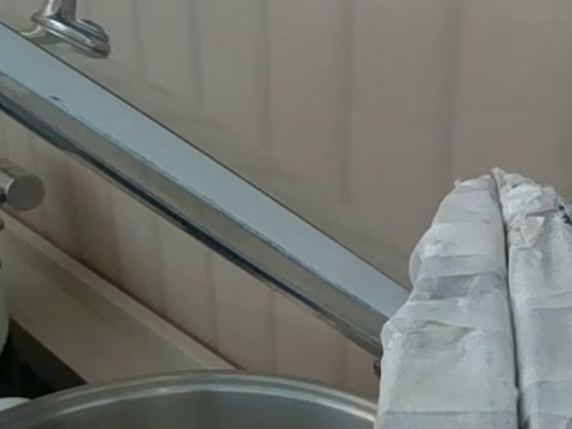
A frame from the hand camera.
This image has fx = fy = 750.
1. depth from camera for point 354,154
43.6 cm
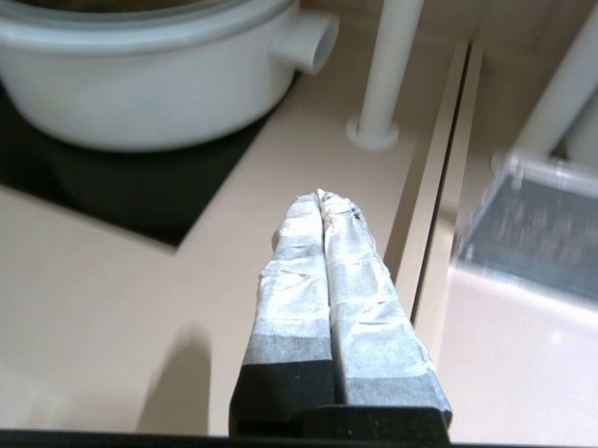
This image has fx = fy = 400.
2. depth from camera for the pot at 136,93
32.7 cm
